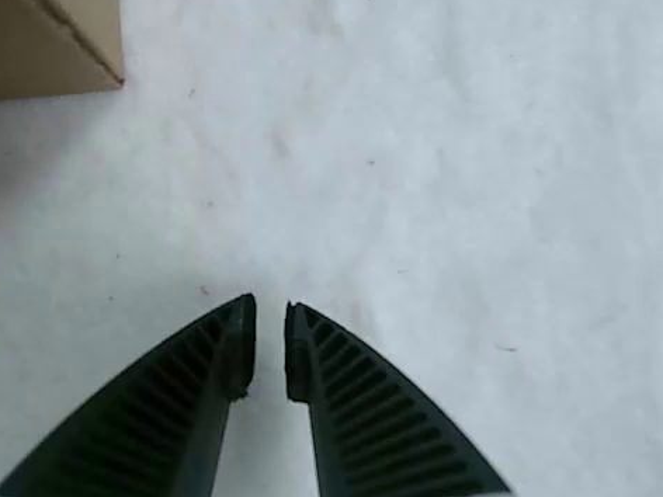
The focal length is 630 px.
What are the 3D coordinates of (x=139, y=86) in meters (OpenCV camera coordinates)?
(-0.047, -0.040, 0.153)

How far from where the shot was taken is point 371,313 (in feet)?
0.488

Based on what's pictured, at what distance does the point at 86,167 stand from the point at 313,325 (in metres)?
0.069

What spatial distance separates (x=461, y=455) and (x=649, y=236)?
3.39 inches

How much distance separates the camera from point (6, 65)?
0.127 metres

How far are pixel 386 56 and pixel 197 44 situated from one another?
1.82 inches

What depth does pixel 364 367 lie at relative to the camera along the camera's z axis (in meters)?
0.117

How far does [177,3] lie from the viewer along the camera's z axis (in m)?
0.155

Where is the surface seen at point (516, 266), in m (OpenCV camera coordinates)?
(0.043, 0.004, 0.151)

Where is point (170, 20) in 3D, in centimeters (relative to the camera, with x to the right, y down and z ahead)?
(-3.9, -5.6, 15.4)

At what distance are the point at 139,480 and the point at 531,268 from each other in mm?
101

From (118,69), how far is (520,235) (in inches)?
4.02

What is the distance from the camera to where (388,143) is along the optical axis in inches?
6.02

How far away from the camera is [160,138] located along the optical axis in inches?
5.96

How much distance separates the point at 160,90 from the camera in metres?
0.152

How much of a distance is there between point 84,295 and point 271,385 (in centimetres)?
4.9

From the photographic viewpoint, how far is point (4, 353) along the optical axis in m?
0.146

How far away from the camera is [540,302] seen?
0.492 feet

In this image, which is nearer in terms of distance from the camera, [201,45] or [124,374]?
[124,374]

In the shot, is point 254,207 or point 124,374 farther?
point 254,207

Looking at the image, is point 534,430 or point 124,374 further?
point 534,430
